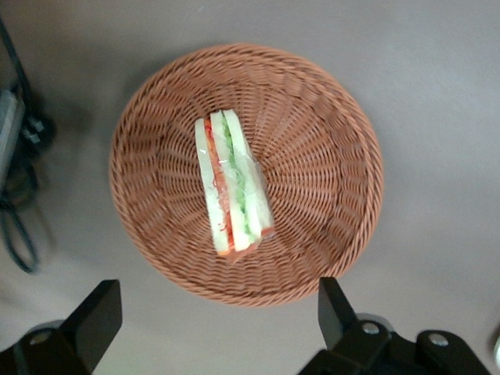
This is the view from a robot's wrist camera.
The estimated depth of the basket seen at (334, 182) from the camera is 39.3 centimetres.
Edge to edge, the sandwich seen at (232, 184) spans 5.8 centimetres.
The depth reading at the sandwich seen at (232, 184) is 32.7 centimetres.
